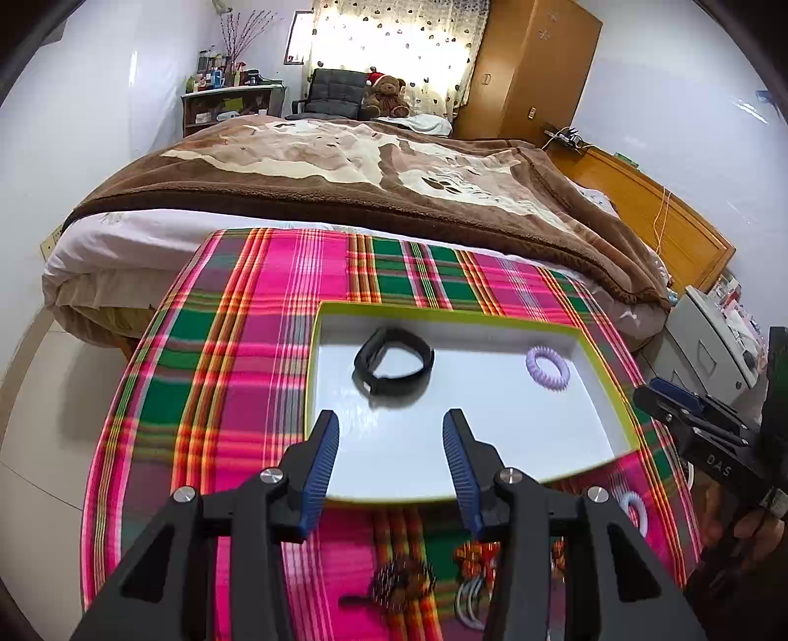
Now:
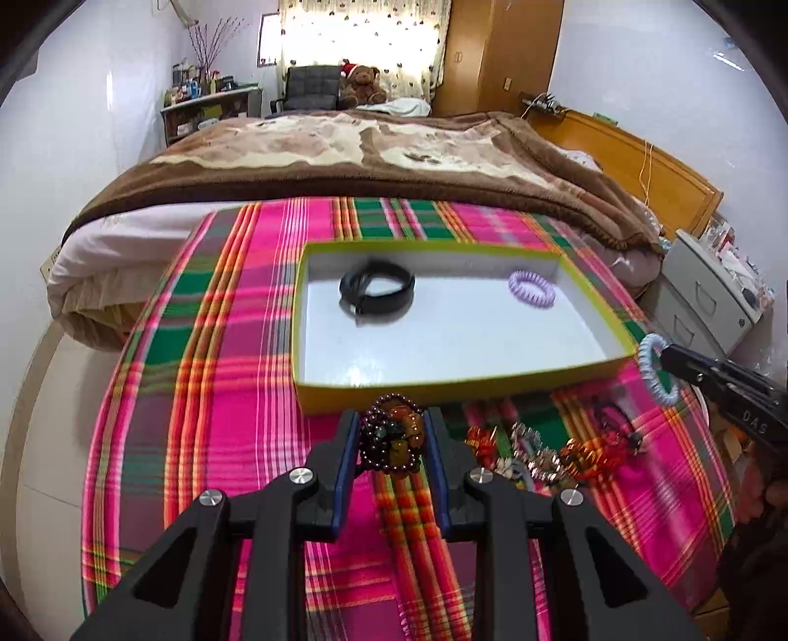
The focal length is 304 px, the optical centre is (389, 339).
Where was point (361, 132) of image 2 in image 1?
[381, 148]
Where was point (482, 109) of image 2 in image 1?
[503, 136]
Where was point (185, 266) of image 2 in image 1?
[185, 301]
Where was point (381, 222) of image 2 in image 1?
[400, 271]
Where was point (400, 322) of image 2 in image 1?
[415, 405]
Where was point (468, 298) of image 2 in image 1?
[485, 378]
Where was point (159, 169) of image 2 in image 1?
[169, 165]
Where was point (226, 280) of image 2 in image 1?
[229, 326]
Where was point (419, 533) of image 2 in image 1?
[418, 623]
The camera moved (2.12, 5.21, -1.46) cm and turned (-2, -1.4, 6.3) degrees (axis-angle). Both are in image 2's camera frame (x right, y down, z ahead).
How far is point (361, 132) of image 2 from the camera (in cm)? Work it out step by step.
Same point in image 1: (381, 148)
Lens distortion: too large to triangulate
Depth by eye ≈ 102.8 cm
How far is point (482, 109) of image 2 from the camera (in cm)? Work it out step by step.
Same point in image 1: (503, 136)
Lens distortion: too large to triangulate
Depth by eye ≈ 148.0 cm
